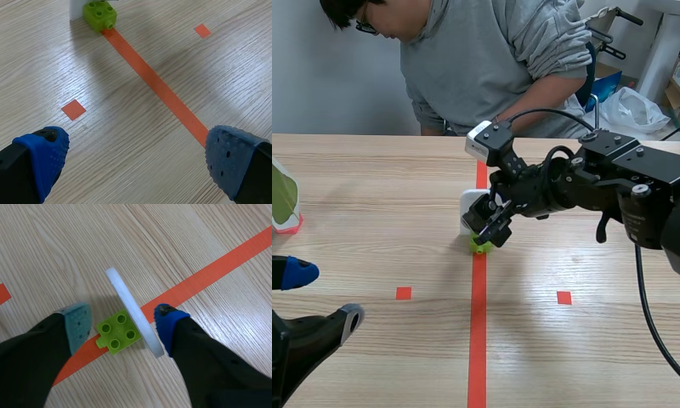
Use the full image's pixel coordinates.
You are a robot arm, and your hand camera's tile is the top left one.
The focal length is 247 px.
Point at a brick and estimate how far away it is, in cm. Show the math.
Location: (100, 16)
Endpoints: (89, 2), (110, 28)
Apparent size = sqrt((110 - 89)^2 + (28 - 2)^2) = 33 px
Real size ≈ 4.0 cm
Depth = focal length * real size / apparent size = 247 * 4.0 / 33 = 29.9 cm
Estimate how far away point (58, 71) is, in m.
0.29
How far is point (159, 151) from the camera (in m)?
0.27
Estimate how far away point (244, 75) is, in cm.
31.9
